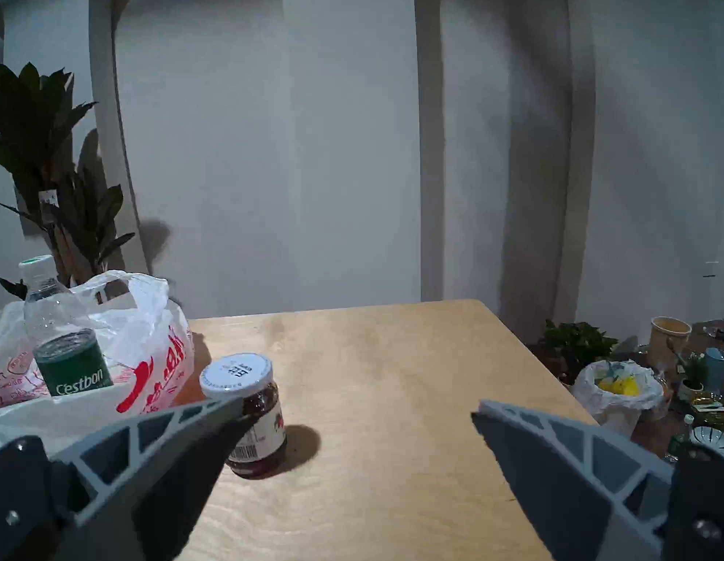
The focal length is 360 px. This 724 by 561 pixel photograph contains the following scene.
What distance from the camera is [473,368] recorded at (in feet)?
1.357

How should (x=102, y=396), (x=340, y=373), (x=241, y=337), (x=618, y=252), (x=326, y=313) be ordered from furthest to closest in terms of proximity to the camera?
(x=618, y=252) > (x=326, y=313) > (x=241, y=337) > (x=340, y=373) > (x=102, y=396)

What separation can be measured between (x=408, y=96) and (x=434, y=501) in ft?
4.712

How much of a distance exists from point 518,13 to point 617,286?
1.380 metres

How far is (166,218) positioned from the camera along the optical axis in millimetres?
1612

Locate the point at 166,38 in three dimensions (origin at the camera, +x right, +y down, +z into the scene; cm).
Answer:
(-84.4, -105.9, 138.8)

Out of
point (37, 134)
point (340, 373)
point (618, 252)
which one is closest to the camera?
point (340, 373)

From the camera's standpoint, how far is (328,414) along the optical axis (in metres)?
0.349

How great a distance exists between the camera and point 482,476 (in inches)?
10.38

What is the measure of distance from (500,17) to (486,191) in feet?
2.607

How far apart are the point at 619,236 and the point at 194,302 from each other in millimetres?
2094

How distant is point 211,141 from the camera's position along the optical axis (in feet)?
5.029

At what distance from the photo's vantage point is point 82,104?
1.186 metres

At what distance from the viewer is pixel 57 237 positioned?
128.2 cm

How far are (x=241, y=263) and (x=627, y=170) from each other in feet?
6.109

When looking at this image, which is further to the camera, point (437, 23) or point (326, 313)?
point (437, 23)

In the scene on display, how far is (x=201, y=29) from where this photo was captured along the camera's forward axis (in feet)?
4.567

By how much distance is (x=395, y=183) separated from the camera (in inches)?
57.56

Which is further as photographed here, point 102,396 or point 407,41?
point 407,41

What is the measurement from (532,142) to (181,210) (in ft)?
5.496

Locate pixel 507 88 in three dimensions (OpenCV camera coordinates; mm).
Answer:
(665, -885, 1563)

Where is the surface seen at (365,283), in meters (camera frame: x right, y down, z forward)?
(0.017, 0.009, 1.577)

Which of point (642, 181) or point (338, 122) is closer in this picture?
point (338, 122)
